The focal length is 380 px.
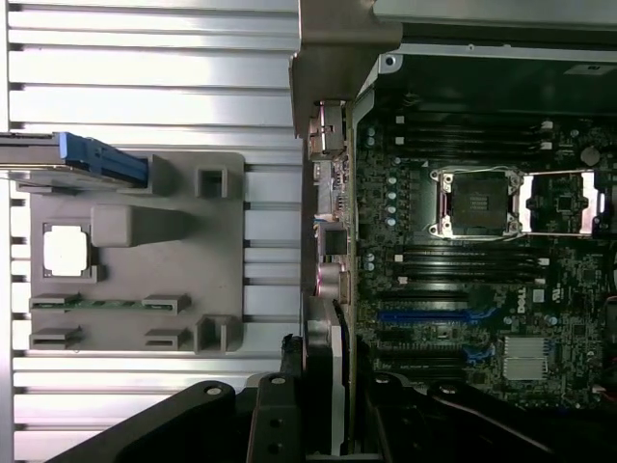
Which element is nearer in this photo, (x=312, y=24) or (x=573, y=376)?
(x=312, y=24)

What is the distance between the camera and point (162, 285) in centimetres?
39.3

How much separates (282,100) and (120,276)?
24.8 centimetres

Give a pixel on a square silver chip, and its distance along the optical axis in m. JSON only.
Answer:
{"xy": [66, 251], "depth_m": 0.373}

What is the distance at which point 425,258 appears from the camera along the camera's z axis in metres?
0.38

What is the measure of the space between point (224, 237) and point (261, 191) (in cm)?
6.2

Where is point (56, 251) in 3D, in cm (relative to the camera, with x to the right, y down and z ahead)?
(-24.9, 1.5, 37.2)

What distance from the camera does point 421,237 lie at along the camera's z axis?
0.38 metres

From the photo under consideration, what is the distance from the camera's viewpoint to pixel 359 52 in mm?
99

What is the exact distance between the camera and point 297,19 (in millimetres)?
393

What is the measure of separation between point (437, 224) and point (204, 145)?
25.2 centimetres

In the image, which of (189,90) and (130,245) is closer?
(130,245)

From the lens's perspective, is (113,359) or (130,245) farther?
(113,359)

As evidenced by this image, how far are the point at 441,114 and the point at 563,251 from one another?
0.19 metres

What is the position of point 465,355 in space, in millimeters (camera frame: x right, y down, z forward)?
(162, 123, 388)

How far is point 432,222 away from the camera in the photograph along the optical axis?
1.256ft

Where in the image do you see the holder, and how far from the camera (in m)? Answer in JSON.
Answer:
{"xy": [126, 289], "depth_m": 0.392}

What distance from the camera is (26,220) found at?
0.39 metres

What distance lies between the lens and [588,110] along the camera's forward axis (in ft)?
1.20
